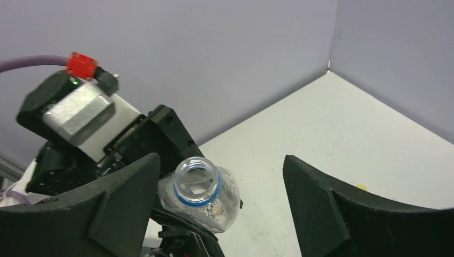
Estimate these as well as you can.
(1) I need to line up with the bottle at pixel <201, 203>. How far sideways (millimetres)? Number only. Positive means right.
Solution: -14
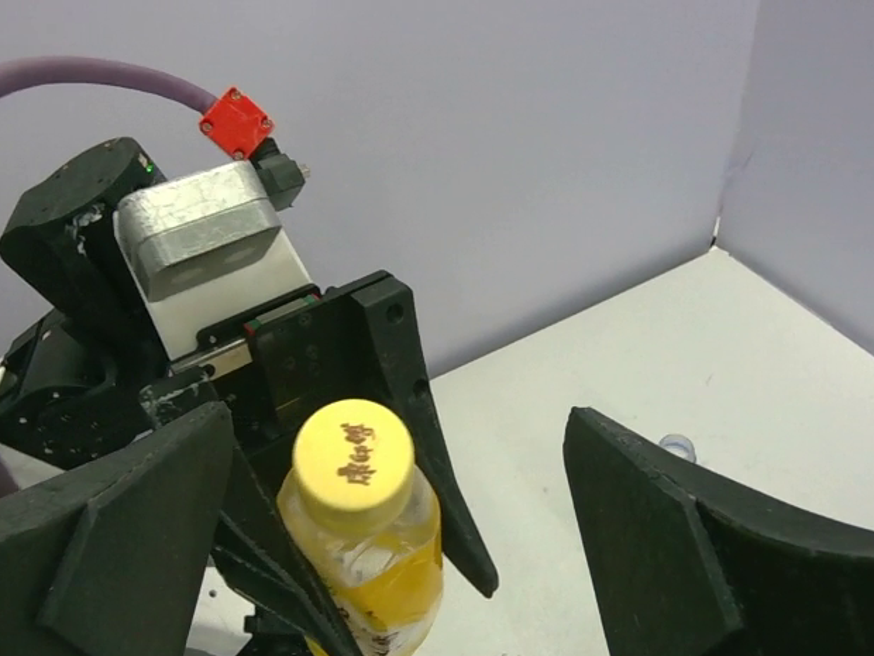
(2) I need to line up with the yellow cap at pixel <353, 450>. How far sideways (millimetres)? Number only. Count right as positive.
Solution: -11
